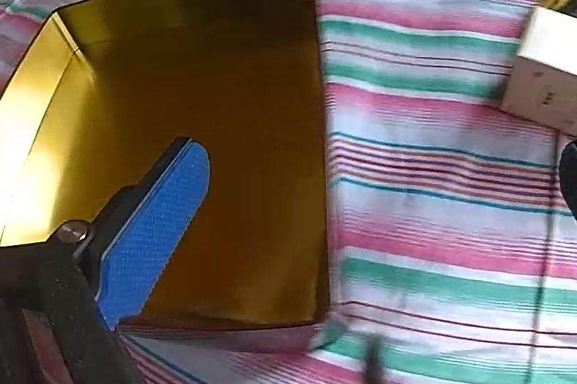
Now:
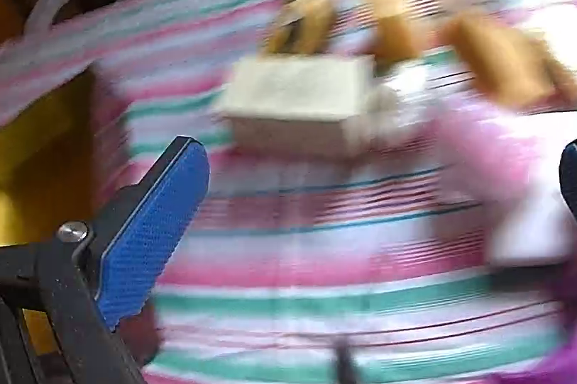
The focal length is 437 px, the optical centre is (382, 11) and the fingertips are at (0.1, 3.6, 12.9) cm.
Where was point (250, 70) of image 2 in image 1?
[554, 23]
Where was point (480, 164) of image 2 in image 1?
out of view
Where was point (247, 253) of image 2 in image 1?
[498, 228]
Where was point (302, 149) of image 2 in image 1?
[573, 125]
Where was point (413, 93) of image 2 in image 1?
out of view
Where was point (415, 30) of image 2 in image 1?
out of view
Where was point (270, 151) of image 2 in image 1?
[531, 118]
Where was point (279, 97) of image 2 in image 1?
out of view
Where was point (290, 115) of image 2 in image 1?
out of view
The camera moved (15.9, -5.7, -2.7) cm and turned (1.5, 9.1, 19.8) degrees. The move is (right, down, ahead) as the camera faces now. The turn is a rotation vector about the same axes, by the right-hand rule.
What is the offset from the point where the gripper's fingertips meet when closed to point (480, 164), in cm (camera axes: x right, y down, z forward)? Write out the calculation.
In image 1: out of view, so can't triangulate
Estimated depth ≈ 23.0 cm
Right of the camera ≈ 5.5 cm
Down from the camera ≈ 8.5 cm
Offset = (right, down, depth) - fingertips = (5.5, 8.5, 23.0) - (0.1, 3.6, 12.9) = (5.4, 4.9, 10.1) cm
Would closing now pinch that exact spot? no
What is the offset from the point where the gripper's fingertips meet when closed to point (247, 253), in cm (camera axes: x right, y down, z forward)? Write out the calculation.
In image 1: (498, 228)
Lens distortion: too large to triangulate
Estimated depth ≈ 24.9 cm
Right of the camera ≈ -9.0 cm
Down from the camera ≈ 16.1 cm
Offset = (right, down, depth) - fingertips = (-9.0, 16.1, 24.9) - (0.1, 3.6, 12.9) = (-9.1, 12.5, 12.0) cm
Would closing now pinch that exact spot? no
